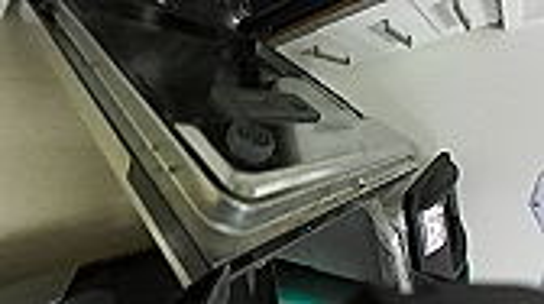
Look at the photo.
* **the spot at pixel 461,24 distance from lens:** 96.3 centimetres
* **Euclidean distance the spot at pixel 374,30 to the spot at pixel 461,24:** 29.7 centimetres
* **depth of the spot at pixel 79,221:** 73.2 centimetres
